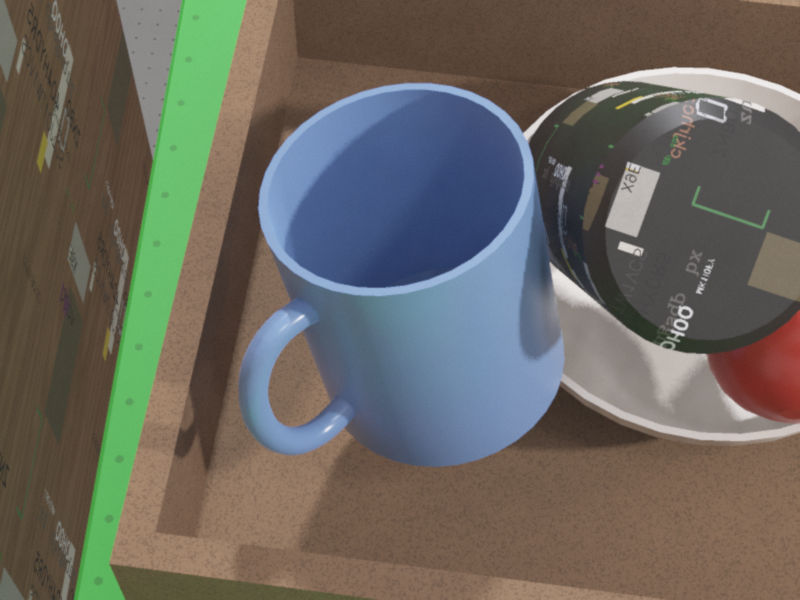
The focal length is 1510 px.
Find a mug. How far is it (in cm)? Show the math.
Pixel: (404, 224)
Edge pixels: (393, 460), (425, 83)
Span in the image = sqrt((425 - 393)^2 + (460 - 83)^2) = 378 px
Actual span: about 13.8 cm
Distance from the camera = focal length * actual span / span in the image = 1510 * 13.8 / 378 = 55.1 cm
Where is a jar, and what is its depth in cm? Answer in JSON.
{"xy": [674, 211], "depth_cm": 47.7}
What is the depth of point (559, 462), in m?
0.62
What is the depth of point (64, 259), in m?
1.06
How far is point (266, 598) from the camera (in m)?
0.53
